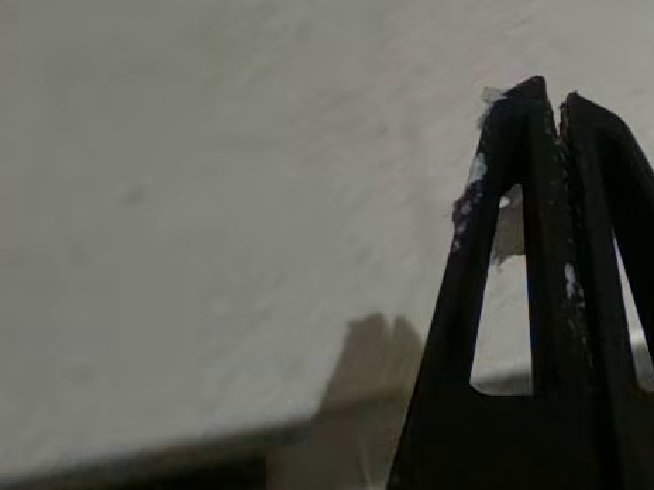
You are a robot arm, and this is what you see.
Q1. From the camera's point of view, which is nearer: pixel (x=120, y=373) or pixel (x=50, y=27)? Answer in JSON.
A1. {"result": "pixel (x=120, y=373)"}

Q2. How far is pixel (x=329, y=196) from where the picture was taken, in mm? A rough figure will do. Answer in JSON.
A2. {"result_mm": 283}

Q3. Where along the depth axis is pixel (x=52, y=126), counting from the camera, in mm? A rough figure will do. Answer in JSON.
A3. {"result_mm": 311}

